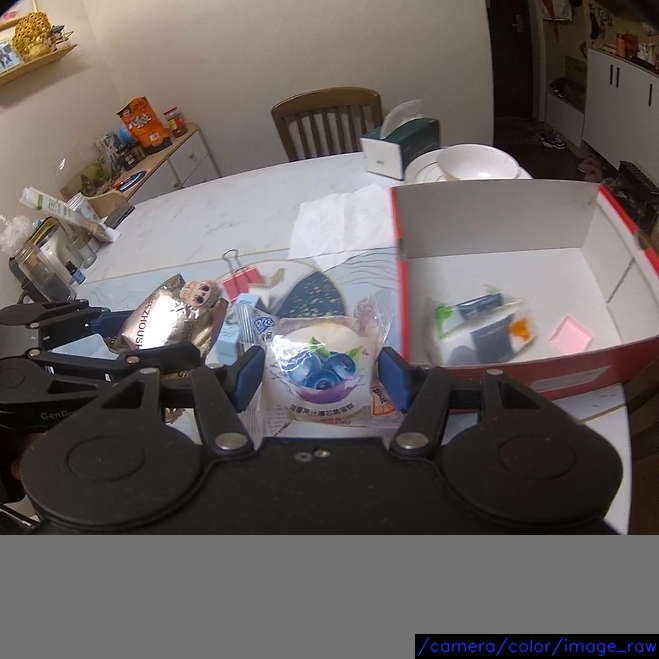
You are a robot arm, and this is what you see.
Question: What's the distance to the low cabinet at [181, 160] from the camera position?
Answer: About 1.083 m.

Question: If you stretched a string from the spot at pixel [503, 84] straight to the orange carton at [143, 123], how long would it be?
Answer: That's roughly 2.913 m.

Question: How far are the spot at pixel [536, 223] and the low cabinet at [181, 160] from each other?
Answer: approx 1.218 m

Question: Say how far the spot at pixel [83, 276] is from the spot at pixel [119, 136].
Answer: Approximately 0.875 m.

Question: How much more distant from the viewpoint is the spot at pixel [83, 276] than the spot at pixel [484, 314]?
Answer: Roughly 0.340 m farther from the camera.

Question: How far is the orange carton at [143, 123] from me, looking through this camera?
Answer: The orange carton at [143, 123] sits about 0.983 m away.

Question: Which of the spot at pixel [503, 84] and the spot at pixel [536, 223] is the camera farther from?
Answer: That would be the spot at pixel [503, 84].

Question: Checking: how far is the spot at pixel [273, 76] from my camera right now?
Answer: The spot at pixel [273, 76] sits about 1.035 m away.

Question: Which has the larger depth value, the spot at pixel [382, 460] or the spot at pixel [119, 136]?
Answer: The spot at pixel [119, 136] is more distant.

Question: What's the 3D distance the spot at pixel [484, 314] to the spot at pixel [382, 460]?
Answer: My estimate is 0.233 m.

